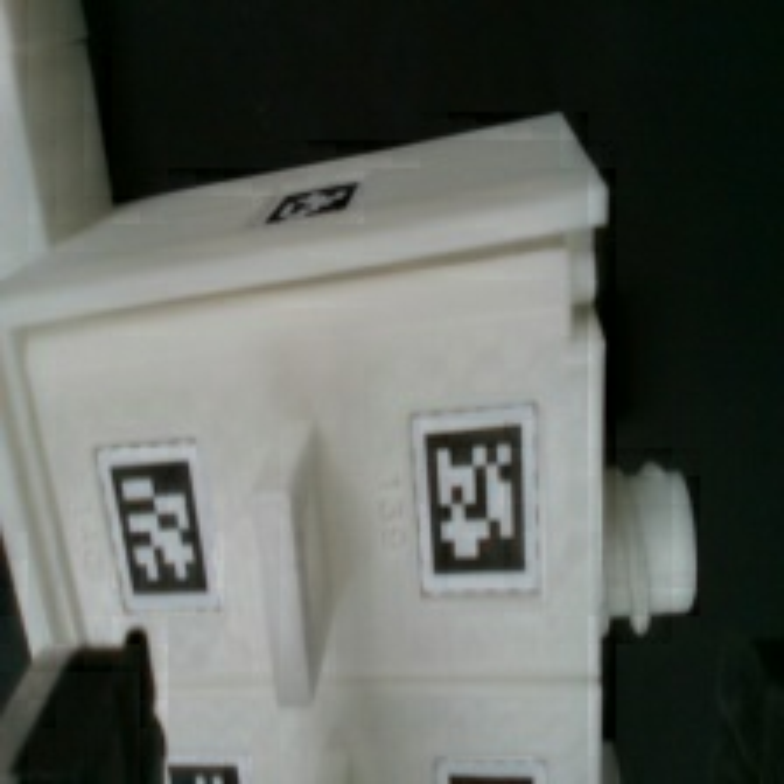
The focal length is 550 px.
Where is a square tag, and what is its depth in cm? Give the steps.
Location: (474, 470)
Edges: (419, 502), (534, 498)
Apparent span = √((534 - 419)² + (502 - 498)²) = 115 px
True span ≈ 2.4 cm
Depth = focal length × true span / apparent span = 550 × 2.4 / 115 = 11.5 cm
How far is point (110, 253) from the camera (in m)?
0.131
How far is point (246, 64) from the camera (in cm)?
15.8
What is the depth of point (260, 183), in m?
0.157
